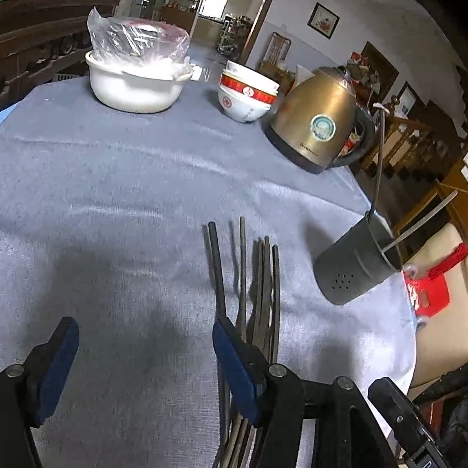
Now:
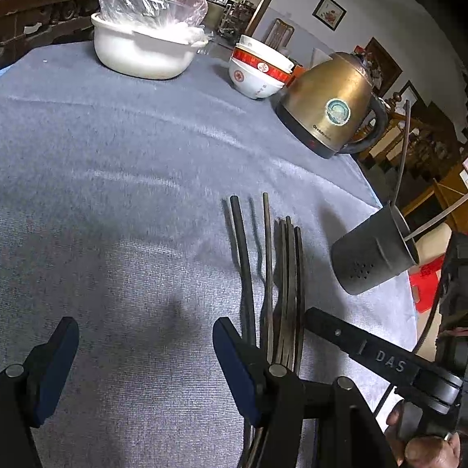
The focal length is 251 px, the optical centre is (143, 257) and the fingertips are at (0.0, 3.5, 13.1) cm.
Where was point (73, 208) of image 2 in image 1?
[71, 240]
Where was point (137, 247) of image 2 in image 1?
[123, 270]
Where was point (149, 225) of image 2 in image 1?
[134, 252]
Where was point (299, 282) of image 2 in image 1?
[275, 296]
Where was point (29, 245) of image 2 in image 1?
[36, 270]
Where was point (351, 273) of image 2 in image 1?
[333, 284]
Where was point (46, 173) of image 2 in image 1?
[49, 209]
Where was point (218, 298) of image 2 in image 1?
[194, 311]
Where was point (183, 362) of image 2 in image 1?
[162, 366]
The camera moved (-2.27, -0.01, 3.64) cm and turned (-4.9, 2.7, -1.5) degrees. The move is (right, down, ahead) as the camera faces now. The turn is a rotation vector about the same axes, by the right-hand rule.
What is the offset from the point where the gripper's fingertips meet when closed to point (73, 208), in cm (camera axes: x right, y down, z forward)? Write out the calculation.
Same point in image 1: (71, 240)
Lens distortion: small
With the camera's turn undone = (71, 240) rotated by (4.9, -2.7, 1.5) degrees = (58, 216)
Shift in x = 58 - 73 = -15 px
Pixels from centre = 58 - 143 = -85 px
Depth = (focal length × move right - pixels from centre × move ahead) / shift = (251 × (-2.27) - (-85) × 3.64) / (-15) = (-569.77 - (-309.4)) / (-15) = -260.37 / (-15) = 17.4 cm
Right of the camera ≈ -5.1 cm
Down from the camera ≈ -3.5 cm
Offset = (right, down, depth) - fingertips = (-5.1, -3.5, 17.4) - (0.0, 3.5, 13.1) = (-5.1, -7.0, 4.3) cm
Would the fingertips close on that exact spot? no
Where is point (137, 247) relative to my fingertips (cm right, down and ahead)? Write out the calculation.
Same point in image 1: (123, 270)
Lens distortion: small
With the camera's turn undone = (123, 270) rotated by (4.9, -2.7, 1.5) degrees = (111, 248)
Shift in x = 111 - 137 = -26 px
Pixels from centre = 111 - 143 = -32 px
Depth = (focal length × move right - pixels from centre × move ahead) / shift = (251 × (-2.27) - (-32) × 3.64) / (-26) = (-569.77 - (-116.48)) / (-26) = -453.29 / (-26) = 17.4 cm
Right of the camera = (x - centre x) × depth / focal length = (137 - 143) × 17.4 / 251 = -0.4 cm
Down from the camera = (y - centre y) × depth / focal length = (247 - 257) × 17.4 / 251 = -0.7 cm
Offset = (right, down, depth) - fingertips = (-0.4, -0.7, 17.4) - (0.0, 3.5, 13.1) = (-0.4, -4.2, 4.3) cm
Would the fingertips close on that exact spot? no
